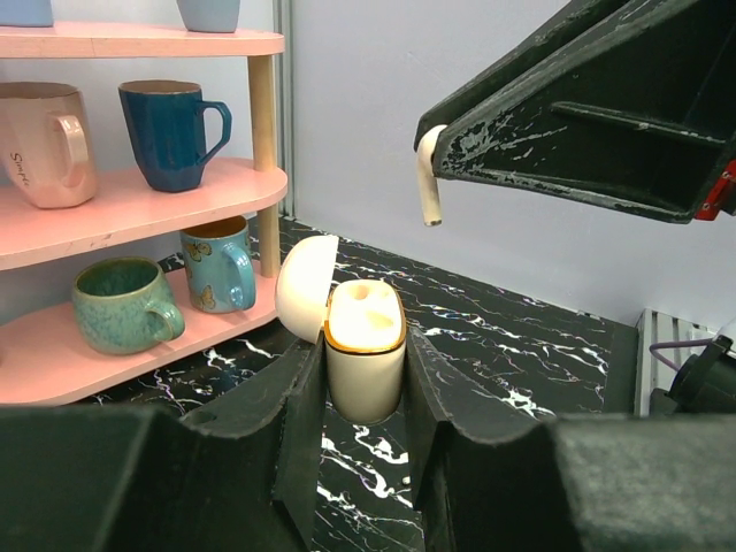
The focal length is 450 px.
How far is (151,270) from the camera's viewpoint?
1.759 feet

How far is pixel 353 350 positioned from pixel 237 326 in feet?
1.643

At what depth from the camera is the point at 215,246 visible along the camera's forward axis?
0.542 meters

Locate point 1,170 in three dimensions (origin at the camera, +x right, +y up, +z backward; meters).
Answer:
(-0.430, 0.128, -0.519)

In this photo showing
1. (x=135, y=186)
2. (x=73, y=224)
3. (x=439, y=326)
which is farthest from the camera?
(x=439, y=326)

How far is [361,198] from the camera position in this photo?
0.909 m

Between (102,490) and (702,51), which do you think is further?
(702,51)

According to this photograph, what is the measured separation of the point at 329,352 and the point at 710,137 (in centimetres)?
12.1

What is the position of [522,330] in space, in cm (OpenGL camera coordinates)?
(22.9, -7.5, -66.9)

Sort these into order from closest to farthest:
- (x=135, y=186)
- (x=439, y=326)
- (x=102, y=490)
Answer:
(x=102, y=490)
(x=135, y=186)
(x=439, y=326)

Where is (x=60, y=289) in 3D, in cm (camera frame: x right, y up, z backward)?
(-42.8, -1.2, -61.5)

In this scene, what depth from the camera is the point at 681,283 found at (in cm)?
69.5

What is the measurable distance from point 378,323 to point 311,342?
0.019 metres

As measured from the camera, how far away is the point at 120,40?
1.206ft

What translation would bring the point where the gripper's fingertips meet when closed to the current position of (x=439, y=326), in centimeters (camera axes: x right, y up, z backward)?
(10.5, -4.8, -51.3)

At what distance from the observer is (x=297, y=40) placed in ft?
2.729

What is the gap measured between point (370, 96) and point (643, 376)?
0.626 m

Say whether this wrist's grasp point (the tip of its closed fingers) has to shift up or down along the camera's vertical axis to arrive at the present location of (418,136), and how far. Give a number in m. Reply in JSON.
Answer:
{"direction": "up", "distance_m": 0.067}

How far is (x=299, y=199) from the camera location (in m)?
0.993

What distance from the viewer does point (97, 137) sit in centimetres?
60.2

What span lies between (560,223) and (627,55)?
0.670 meters

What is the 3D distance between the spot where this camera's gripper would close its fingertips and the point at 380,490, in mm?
336

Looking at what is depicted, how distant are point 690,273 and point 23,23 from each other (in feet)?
2.858

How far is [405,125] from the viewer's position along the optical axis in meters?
0.800

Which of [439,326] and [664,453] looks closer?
[664,453]

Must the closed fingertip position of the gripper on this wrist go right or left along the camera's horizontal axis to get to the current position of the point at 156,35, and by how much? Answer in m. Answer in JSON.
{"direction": "left", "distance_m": 0.192}

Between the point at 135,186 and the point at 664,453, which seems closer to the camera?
the point at 664,453
